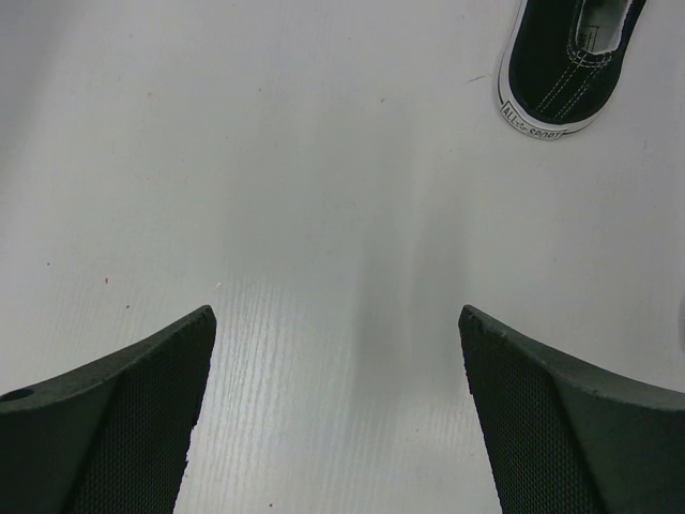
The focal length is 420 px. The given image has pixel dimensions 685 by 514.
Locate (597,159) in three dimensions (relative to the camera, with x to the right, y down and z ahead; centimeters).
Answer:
(15.8, -6.1, 25.4)

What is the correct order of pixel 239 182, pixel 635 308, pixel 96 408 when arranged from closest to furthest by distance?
1. pixel 96 408
2. pixel 635 308
3. pixel 239 182

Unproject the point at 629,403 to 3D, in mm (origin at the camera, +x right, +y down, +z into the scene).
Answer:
(45, 23, 65)

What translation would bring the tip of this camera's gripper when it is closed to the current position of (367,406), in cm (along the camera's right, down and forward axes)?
(1.8, 6.6, 9.6)

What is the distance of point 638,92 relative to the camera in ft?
0.848

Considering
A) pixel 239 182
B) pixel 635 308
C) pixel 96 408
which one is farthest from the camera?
pixel 239 182

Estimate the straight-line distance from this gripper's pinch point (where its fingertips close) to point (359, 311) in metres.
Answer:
0.107

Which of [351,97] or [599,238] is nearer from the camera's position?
[599,238]

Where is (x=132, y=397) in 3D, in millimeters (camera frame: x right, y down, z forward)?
(-45, 30, 90)

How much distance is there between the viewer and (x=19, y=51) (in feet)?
1.056

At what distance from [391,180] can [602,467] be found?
0.710ft

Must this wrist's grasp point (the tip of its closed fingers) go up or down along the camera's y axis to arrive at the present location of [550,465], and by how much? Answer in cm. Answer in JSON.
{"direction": "down", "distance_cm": 2.2}

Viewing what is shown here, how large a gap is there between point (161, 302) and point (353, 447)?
151 mm

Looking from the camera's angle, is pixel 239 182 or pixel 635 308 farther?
pixel 239 182

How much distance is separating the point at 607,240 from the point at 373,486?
0.198 meters

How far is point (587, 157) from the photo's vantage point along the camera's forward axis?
0.837 ft

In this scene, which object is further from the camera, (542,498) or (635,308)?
(635,308)

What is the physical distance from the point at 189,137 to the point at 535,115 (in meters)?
0.223

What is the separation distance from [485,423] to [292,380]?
15.0 cm

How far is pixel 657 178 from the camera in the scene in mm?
248

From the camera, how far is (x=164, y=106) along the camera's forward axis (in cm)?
29.7

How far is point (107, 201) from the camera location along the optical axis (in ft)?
0.948

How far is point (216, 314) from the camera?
0.870 feet

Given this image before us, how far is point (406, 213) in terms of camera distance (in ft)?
0.860

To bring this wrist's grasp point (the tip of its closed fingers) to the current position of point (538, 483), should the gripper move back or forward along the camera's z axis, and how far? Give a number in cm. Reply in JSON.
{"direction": "back", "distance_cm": 5.9}

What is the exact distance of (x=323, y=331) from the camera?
255mm

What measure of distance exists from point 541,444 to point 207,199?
0.807 feet
